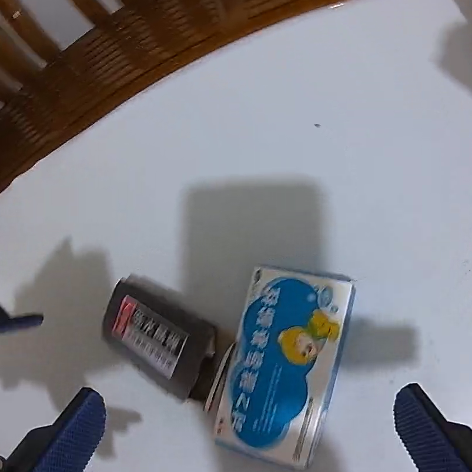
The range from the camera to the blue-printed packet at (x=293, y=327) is 20.0 cm.
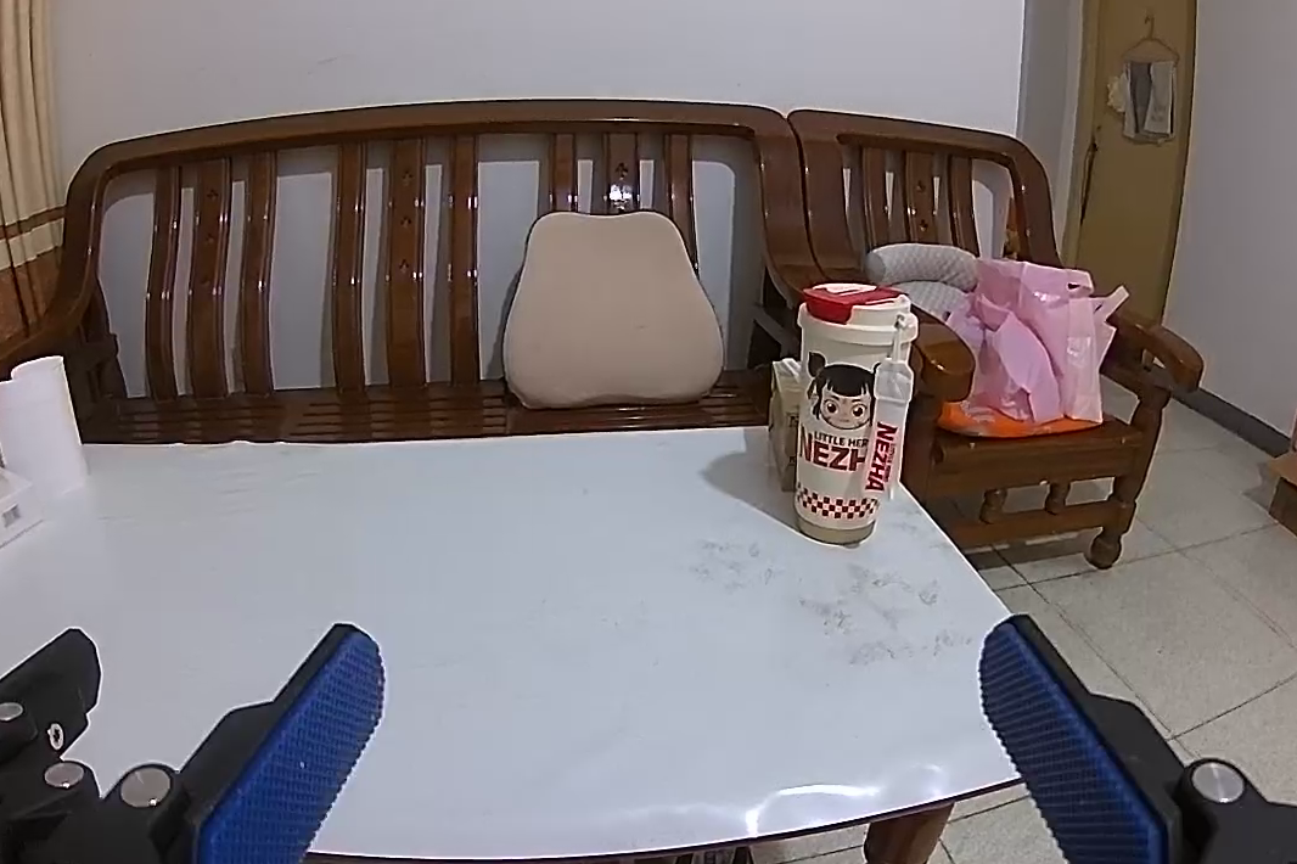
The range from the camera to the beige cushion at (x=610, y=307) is 140.0 cm.
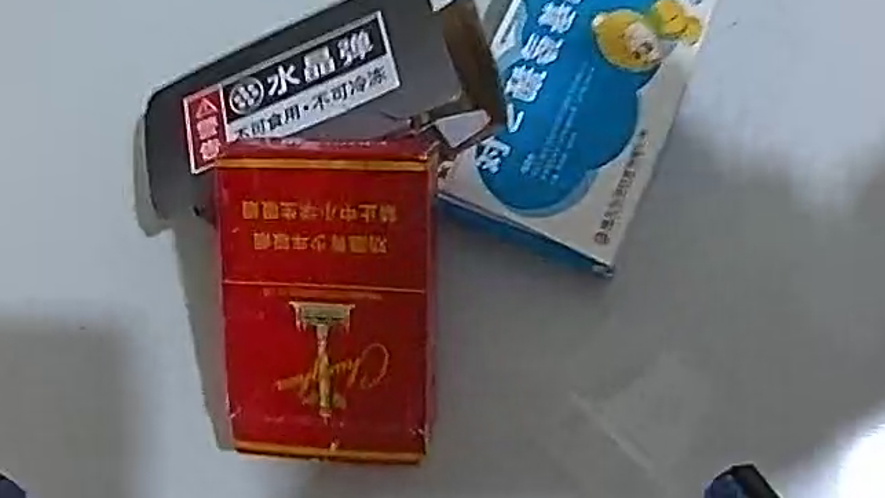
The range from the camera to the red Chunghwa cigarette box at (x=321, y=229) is 21.1 cm.
